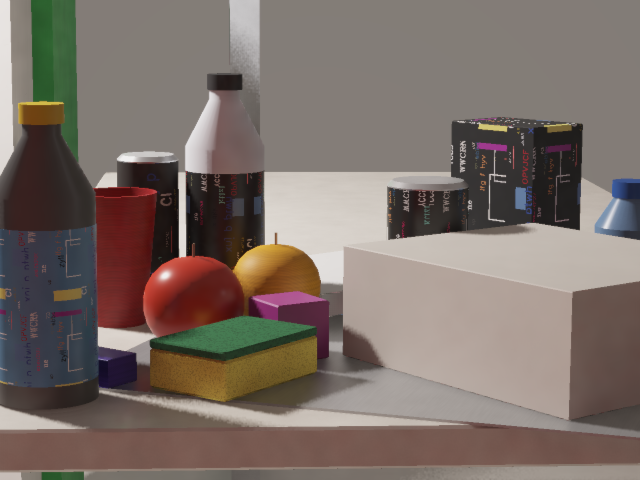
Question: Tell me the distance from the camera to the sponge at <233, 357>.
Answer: 43.2 inches

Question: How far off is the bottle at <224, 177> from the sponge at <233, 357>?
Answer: 11.8 inches

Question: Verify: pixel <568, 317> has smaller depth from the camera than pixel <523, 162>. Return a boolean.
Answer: true

